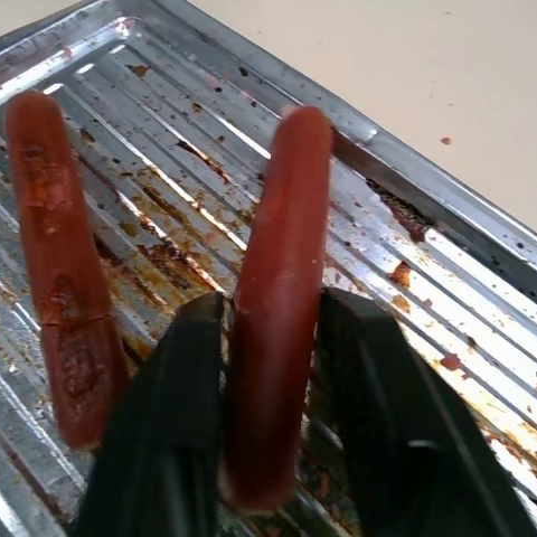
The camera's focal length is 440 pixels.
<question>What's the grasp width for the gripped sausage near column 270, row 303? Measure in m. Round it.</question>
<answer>0.02</answer>
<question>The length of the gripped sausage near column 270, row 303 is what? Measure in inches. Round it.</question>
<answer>4</answer>
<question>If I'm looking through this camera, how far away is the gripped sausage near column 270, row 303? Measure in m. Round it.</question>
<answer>0.09</answer>
